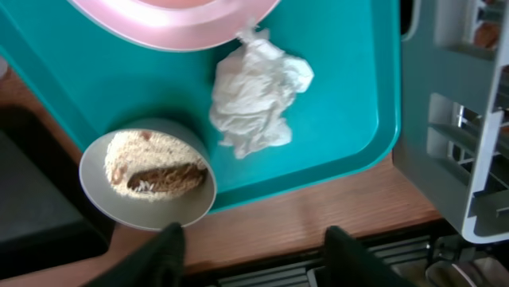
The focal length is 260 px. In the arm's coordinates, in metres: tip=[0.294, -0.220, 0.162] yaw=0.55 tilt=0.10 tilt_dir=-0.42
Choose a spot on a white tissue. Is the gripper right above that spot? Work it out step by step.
White tissue: pixel (262, 75)
Going straight down, the gripper lands at: (245, 111)
Gap right in the image ≈ 0.012 m
Gap up in the image ≈ 0.025 m
Image right, in the arm's axes = (cos(yaw), sin(yaw)) = (cos(0.55), sin(0.55)) = (0.853, 0.523)
Image up, in the arm's axes = (-sin(yaw), cos(yaw)) = (-0.523, 0.853)
Move = gap right * image right + gap up * image up = 0.012 * (0.853, 0.523) + 0.025 * (-0.523, 0.853) = (-0.003, 0.028) m
Goal = tip + move = (0.294, -0.220) + (-0.003, 0.028) = (0.291, -0.192) m
Length of the move = sqrt((-0.003)^2 + 0.028^2) = 0.028 m
Lined up (within 0.02 m)? 0.028 >= 0.02, so no
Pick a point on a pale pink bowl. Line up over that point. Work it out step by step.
Pale pink bowl: pixel (169, 25)
Going straight down, the gripper lands at: (245, 111)
Gap right in the image ≈ -0.055 m
Gap up in the image ≈ 0.055 m
Image right, in the arm's axes = (cos(yaw), sin(yaw)) = (cos(0.55), sin(0.55)) = (0.853, 0.523)
Image up, in the arm's axes = (-sin(yaw), cos(yaw)) = (-0.523, 0.853)
Move = gap right * image right + gap up * image up = -0.055 * (0.853, 0.523) + 0.055 * (-0.523, 0.853) = (-0.076, 0.018) m
Goal = tip + move = (0.294, -0.220) + (-0.076, 0.018) = (0.218, -0.202) m
Length of the move = sqrt((-0.076)^2 + 0.018^2) = 0.078 m
Lined up already (within 0.02 m)? 0.078 >= 0.02, so no
